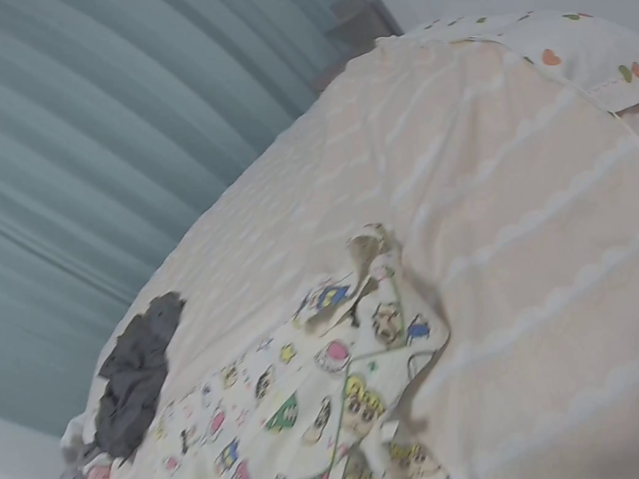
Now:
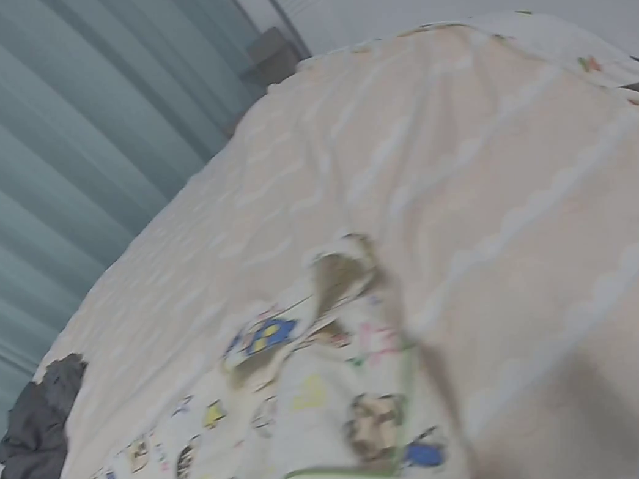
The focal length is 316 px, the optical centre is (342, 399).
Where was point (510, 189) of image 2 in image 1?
[511, 207]
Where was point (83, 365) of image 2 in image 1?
[181, 303]
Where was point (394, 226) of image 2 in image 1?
[419, 232]
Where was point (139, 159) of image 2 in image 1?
[228, 115]
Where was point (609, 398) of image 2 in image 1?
[527, 377]
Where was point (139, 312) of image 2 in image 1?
[232, 264]
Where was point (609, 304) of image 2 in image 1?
[552, 310]
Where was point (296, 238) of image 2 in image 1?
[357, 225]
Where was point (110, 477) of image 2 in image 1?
[206, 391]
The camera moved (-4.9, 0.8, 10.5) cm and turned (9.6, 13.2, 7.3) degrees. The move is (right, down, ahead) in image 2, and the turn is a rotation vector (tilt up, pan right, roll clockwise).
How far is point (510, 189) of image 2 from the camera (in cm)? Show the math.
In image 1: (511, 207)
Lens distortion: too large to triangulate
Estimated depth ≈ 18.3 cm
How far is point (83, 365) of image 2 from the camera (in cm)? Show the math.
In image 1: (181, 303)
Lens distortion: too large to triangulate
Estimated depth ≈ 55.2 cm
